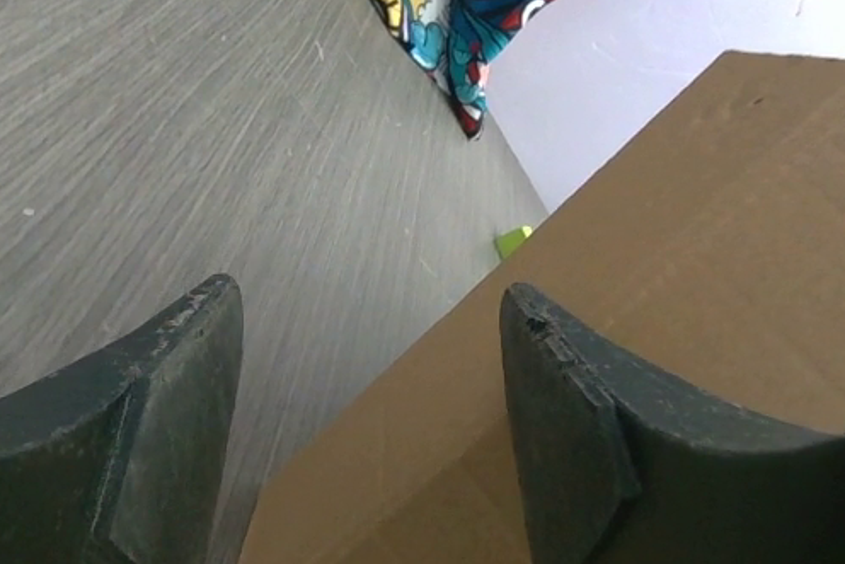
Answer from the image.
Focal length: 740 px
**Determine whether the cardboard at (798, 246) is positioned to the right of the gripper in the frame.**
yes

